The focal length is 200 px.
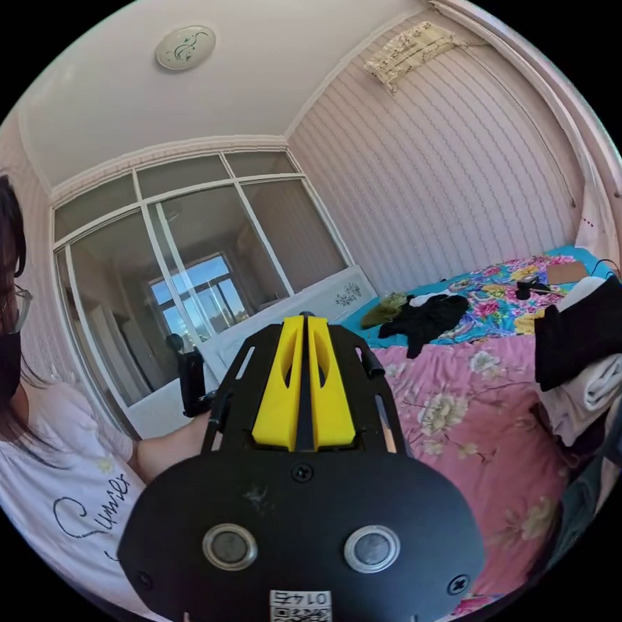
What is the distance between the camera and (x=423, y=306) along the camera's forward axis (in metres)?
1.33

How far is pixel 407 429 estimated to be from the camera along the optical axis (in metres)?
0.56

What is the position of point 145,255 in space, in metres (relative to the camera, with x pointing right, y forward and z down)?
(-1.467, 1.359, -0.511)

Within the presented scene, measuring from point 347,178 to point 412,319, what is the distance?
175.7cm

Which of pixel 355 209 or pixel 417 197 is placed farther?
pixel 355 209

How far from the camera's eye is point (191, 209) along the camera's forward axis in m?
1.62

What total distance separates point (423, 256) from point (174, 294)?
2.36 metres

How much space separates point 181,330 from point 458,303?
6.859ft

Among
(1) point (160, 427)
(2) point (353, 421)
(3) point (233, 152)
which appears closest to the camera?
(2) point (353, 421)

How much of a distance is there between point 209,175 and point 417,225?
225.6cm

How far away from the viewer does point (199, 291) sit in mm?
1605

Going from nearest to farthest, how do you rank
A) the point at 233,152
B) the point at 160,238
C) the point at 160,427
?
the point at 160,427 < the point at 160,238 < the point at 233,152

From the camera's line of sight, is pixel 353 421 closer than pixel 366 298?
Yes

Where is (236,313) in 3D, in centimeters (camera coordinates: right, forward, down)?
(-68.6, 175.5, 1.7)

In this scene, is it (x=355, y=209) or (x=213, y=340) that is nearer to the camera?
(x=213, y=340)

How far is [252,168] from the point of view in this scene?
6.699ft

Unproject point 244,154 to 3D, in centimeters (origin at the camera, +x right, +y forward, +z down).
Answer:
(-82.9, 200.9, -201.3)

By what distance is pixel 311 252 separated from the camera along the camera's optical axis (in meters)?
2.26

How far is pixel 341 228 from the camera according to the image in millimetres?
2333

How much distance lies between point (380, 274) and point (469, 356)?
1686 mm

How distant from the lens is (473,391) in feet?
1.72

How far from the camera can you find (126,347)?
123.7 centimetres

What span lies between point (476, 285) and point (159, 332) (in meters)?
2.59
